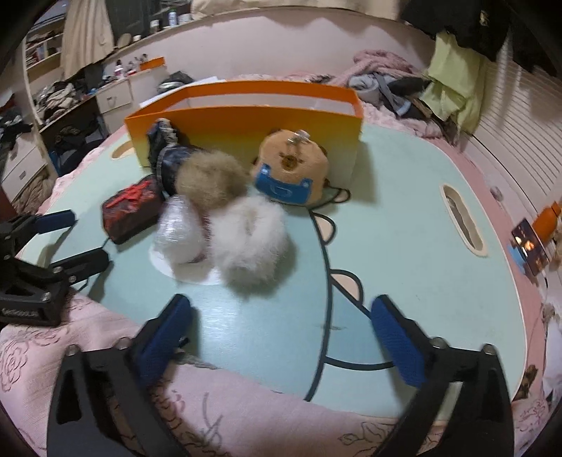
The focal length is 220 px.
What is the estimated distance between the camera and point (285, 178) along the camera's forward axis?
13.9 cm

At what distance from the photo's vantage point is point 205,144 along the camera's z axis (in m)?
0.166

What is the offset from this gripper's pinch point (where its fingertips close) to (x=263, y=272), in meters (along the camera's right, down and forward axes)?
(-0.009, -0.017, -0.019)

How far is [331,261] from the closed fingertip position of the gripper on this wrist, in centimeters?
3.7

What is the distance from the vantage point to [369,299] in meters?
0.113

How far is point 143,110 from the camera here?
0.184 m

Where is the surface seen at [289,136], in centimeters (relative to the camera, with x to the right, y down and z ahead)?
(0.7, -6.6, 13.4)

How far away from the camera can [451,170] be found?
218mm

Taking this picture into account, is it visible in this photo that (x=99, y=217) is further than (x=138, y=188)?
Yes

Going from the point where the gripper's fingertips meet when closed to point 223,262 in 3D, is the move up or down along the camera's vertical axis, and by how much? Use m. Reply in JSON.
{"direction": "up", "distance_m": 0.023}

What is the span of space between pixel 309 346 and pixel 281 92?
26.3cm

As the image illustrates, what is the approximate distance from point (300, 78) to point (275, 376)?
130.9 centimetres

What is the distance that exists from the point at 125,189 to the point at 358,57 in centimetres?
131.4

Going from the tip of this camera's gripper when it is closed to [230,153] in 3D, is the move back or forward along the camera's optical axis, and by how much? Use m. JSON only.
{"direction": "forward", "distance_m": 0.040}

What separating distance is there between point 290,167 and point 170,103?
0.223 meters

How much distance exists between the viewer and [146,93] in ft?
3.261

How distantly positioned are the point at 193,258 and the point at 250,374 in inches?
2.93

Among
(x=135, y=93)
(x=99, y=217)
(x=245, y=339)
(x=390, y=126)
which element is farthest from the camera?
(x=135, y=93)

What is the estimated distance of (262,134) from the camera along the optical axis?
0.150 meters

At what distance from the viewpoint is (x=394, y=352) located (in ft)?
0.239

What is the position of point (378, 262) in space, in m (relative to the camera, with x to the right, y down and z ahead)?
(0.064, 0.017, 0.130)

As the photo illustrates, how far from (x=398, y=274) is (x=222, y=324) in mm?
110

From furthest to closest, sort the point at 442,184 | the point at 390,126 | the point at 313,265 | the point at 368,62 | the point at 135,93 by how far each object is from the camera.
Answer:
the point at 135,93 → the point at 368,62 → the point at 390,126 → the point at 442,184 → the point at 313,265

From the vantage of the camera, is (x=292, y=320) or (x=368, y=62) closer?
(x=292, y=320)

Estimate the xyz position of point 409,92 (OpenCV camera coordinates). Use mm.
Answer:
(537, -594, 628)

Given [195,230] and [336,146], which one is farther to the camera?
[336,146]

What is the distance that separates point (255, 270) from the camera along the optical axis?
0.352ft
